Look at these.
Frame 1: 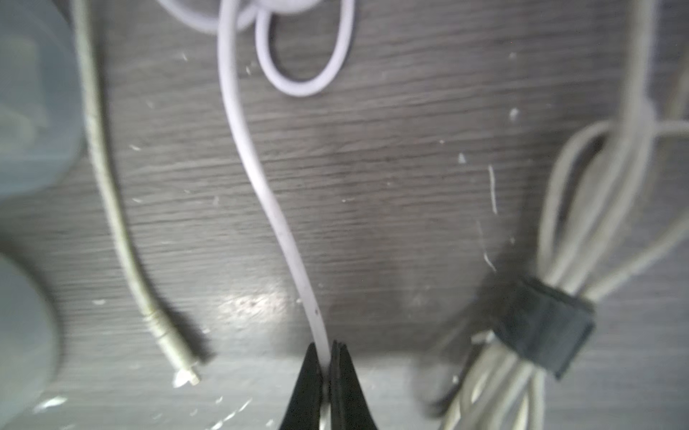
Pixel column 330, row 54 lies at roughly 3 inches from the camera.
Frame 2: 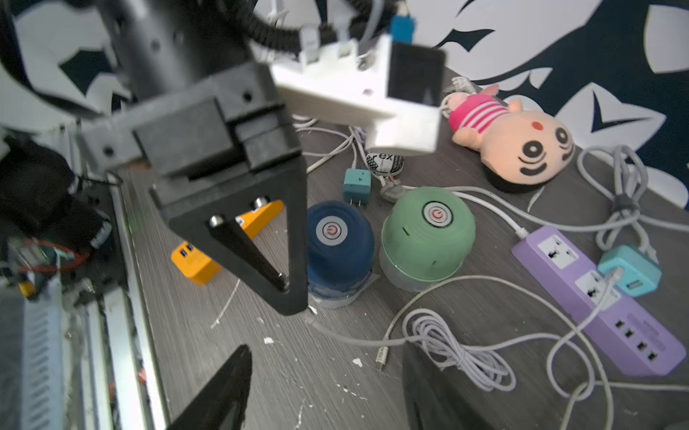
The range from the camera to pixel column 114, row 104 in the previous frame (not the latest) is 4 inches.
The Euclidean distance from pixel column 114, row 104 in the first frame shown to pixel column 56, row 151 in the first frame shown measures 1 inch.
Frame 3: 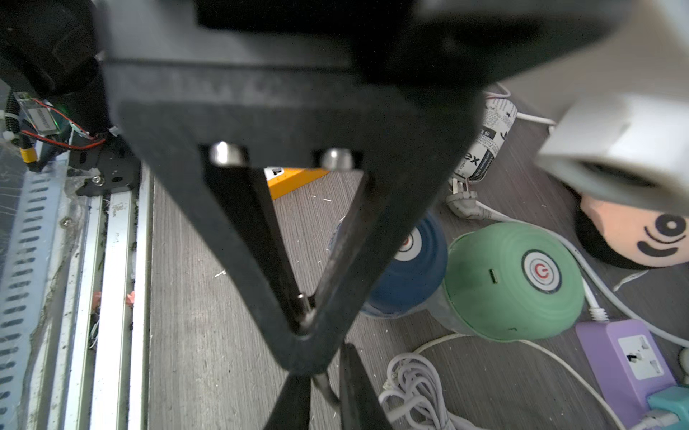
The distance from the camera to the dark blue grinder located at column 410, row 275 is 6 inches.
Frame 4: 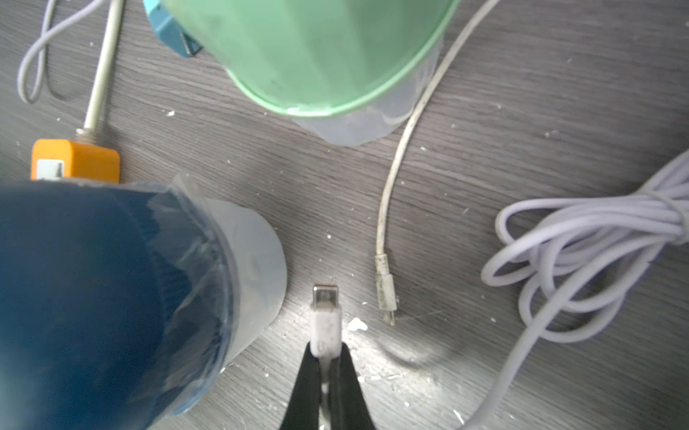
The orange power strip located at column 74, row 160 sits 7 inches from the camera.
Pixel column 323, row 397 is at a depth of 3 inches.
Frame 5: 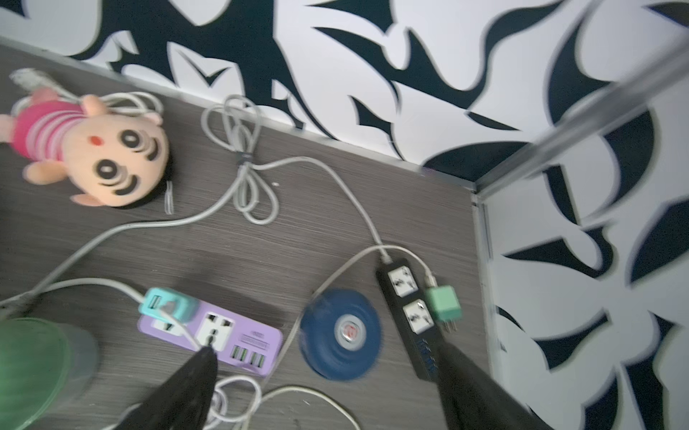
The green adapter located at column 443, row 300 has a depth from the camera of 15 inches.
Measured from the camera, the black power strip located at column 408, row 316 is 13 inches away.
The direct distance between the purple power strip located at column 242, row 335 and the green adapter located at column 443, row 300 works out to 11 inches.
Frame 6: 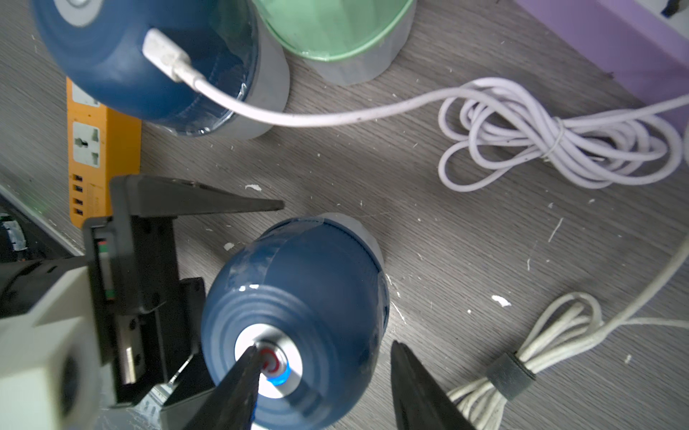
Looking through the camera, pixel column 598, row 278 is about 6 inches away.
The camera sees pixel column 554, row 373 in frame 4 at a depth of 4 inches.
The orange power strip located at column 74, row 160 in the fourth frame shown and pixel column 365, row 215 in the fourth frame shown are 8 inches apart.
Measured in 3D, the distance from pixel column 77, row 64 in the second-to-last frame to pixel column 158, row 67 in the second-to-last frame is 6 inches.
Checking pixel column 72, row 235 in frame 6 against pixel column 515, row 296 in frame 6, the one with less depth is pixel column 515, row 296 in frame 6.
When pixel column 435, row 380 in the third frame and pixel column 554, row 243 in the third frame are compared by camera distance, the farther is pixel column 435, row 380 in the third frame.
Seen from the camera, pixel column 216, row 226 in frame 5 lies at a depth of 14 inches.
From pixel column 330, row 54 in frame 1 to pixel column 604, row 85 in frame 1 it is 3 inches.
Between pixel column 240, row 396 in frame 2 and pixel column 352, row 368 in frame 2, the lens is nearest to pixel column 240, row 396 in frame 2.
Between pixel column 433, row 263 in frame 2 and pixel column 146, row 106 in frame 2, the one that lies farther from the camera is pixel column 433, row 263 in frame 2.
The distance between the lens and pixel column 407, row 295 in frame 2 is 12 inches.
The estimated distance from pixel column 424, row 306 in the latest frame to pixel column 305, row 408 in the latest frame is 5 inches.
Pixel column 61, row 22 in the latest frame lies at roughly 4 inches from the camera.
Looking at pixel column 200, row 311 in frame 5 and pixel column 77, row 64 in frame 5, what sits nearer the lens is pixel column 200, row 311 in frame 5.
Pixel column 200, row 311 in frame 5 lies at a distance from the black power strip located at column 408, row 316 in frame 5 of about 11 inches.
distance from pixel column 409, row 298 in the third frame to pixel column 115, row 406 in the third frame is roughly 11 inches
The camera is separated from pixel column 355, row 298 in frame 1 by 4 inches.
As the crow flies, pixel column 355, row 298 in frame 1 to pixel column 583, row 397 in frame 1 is 4 inches.
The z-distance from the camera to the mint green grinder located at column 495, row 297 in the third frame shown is 6 inches.
